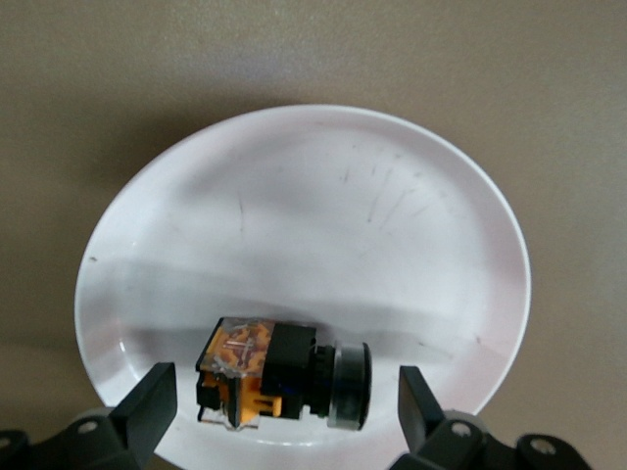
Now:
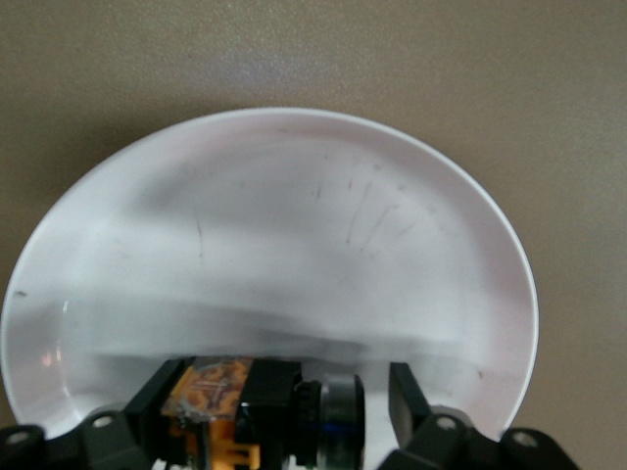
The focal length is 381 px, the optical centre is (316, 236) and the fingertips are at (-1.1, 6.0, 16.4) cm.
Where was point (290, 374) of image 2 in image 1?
[308, 338]
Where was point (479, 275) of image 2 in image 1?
[481, 253]
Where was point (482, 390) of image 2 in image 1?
[478, 353]
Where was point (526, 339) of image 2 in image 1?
[519, 310]
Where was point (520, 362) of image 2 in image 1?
[513, 330]
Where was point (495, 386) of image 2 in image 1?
[490, 350]
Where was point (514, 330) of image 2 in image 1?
[509, 301]
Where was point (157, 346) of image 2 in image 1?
[199, 310]
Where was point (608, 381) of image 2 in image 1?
[588, 349]
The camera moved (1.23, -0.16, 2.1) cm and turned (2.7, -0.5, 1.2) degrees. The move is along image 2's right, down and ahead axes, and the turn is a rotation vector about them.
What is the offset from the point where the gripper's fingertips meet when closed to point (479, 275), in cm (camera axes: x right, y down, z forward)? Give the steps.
In image 1: (481, 253)
Lens distortion: small
Corrected for the turn = (481, 253) rotated by (-2.7, 0.5, -1.2) degrees = (486, 268)
Parallax in x = 486 - 479 = 7 px, too small to triangulate
Depth ≈ 14.6 cm
Right of the camera = (x - centre x) × depth / focal length = (479 - 316) × 14.6 / 381 = 6.2 cm
Down from the camera = (y - centre y) × depth / focal length = (275 - 236) × 14.6 / 381 = 1.5 cm
Offset = (right, down, depth) - fingertips = (6.2, 1.5, 14.6) - (-1.1, 6.0, 16.4) = (7.3, -4.5, -1.8) cm
Between the fingers? no
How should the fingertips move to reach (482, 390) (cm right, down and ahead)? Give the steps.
In image 1: (478, 353)
Lens distortion: small
Corrected for the turn = (478, 353) rotated by (-2.7, 0.5, -1.2) degrees = (487, 370)
Parallax in y = 370 - 390 = -20 px
Pixels from centre = 370 - 236 = 134 px
Depth = (focal length × move down - pixels from centre × move ahead) / parallax = (381 × (-0.16) - 134 × 2.1) / (-20) = (-60.96 - 281.4) / (-20) = -342.36 / (-20) = 17.1 cm
Right of the camera ≈ 7.6 cm
Down from the camera ≈ 7.0 cm
Offset = (right, down, depth) - fingertips = (7.6, 7.0, 17.1) - (-1.1, 6.0, 16.4) = (8.7, 1.0, 0.7) cm
Between the fingers? no
